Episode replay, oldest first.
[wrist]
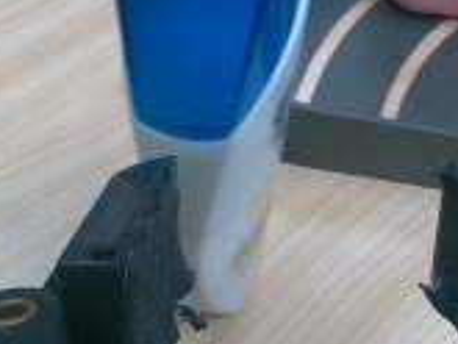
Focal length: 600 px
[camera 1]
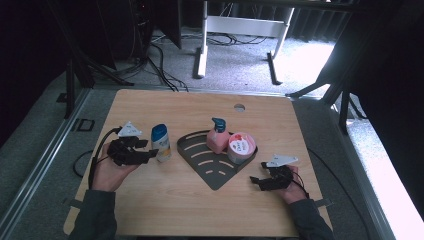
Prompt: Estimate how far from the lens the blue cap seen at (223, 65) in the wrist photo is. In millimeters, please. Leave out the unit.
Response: 105

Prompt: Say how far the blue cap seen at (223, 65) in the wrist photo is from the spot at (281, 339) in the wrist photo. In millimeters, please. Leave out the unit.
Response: 147

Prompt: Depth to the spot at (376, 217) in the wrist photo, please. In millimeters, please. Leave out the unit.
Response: 252

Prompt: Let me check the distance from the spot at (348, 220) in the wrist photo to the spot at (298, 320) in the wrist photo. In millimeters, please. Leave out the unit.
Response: 49

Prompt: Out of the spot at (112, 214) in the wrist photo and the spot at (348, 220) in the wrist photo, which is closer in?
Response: spot at (112, 214) in the wrist photo

